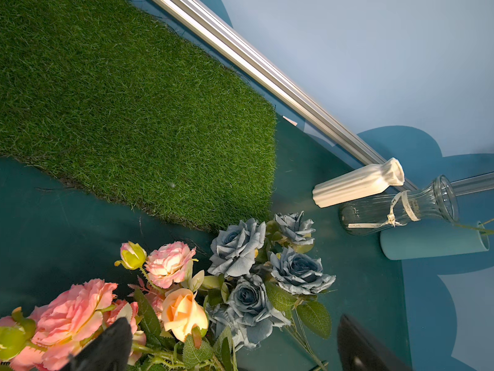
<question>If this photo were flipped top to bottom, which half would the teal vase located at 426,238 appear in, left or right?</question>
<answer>Right</answer>
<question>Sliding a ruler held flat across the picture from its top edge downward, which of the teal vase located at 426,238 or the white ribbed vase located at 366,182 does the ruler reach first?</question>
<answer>The white ribbed vase</answer>
